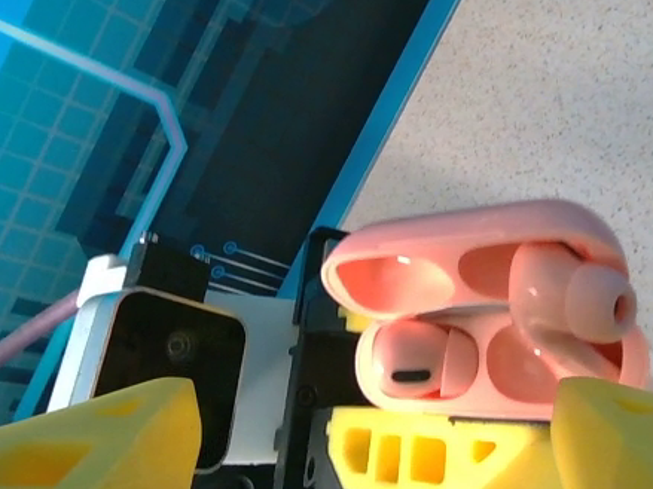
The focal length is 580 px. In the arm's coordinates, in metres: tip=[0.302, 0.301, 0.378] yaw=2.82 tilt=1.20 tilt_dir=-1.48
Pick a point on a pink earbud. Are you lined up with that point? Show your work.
Pink earbud: at (424, 360)
Going straight down, the gripper lands at: (478, 426)
Offset right in the image ≈ -0.006 m
Offset up in the image ≈ 0.013 m
Image right, in the arm's axes = (cos(yaw), sin(yaw)) = (cos(2.82), sin(2.82)) = (-0.949, 0.316)
Image up, in the arm's axes = (-sin(yaw), cos(yaw)) = (-0.316, -0.949)
Move = offset right × image right + offset up × image up = -0.006 × (-0.949, 0.316) + 0.013 × (-0.316, -0.949) = (0.002, -0.014) m
Target = tip + move = (0.302, 0.301) + (0.002, -0.014) = (0.304, 0.287) m
Distance to move = √(0.002² + (-0.014)²) = 0.014 m
Lined up (within 0.02 m)? 0.014 < 0.02, so yes
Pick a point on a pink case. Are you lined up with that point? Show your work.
Pink case: at (497, 302)
Going straight down, the gripper lands at: (478, 426)
Offset right in the image ≈ 0.013 m
Offset up in the image ≈ 0.019 m
Image right, in the arm's axes = (cos(yaw), sin(yaw)) = (cos(2.82), sin(2.82)) = (-0.949, 0.316)
Image up, in the arm's axes = (-sin(yaw), cos(yaw)) = (-0.316, -0.949)
Move = offset right × image right + offset up × image up = 0.013 × (-0.949, 0.316) + 0.019 × (-0.316, -0.949) = (-0.018, -0.014) m
Target = tip + move = (0.302, 0.301) + (-0.018, -0.014) = (0.284, 0.287) m
Distance to move = √((-0.018)² + (-0.014)²) = 0.023 m
Lined up (within 0.02 m)? 0.023 ≥ 0.02, so no
